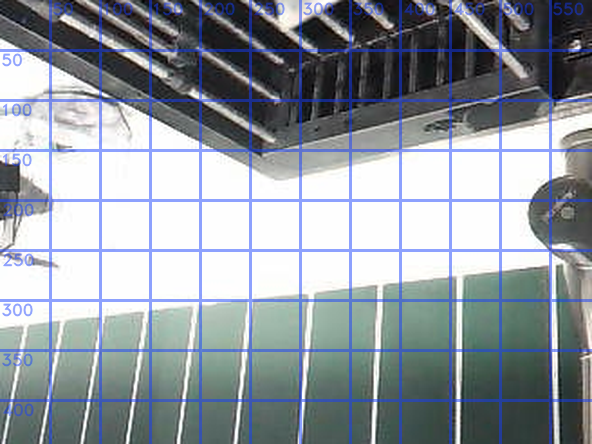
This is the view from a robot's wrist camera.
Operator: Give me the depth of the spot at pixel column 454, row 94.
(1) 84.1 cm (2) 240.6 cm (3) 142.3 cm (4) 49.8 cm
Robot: (4) 49.8 cm
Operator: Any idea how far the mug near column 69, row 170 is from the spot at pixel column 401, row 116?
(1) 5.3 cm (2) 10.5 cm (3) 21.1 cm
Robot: (3) 21.1 cm
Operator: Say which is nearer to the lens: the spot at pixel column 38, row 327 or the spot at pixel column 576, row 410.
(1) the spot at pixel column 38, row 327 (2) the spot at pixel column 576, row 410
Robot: (2) the spot at pixel column 576, row 410
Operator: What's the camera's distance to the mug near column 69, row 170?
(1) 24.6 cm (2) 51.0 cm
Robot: (2) 51.0 cm
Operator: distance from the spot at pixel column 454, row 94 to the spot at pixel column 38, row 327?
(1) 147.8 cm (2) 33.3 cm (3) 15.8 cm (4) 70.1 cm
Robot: (4) 70.1 cm
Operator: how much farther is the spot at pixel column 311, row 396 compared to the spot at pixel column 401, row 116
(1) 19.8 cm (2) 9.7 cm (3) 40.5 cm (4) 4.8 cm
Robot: (1) 19.8 cm
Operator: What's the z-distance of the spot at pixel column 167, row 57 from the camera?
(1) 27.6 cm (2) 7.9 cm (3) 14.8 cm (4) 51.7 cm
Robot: (4) 51.7 cm
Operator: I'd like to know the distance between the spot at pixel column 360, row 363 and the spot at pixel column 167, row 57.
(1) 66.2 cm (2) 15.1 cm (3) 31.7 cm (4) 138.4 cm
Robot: (3) 31.7 cm
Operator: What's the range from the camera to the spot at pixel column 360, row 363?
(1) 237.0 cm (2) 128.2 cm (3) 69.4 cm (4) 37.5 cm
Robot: (3) 69.4 cm
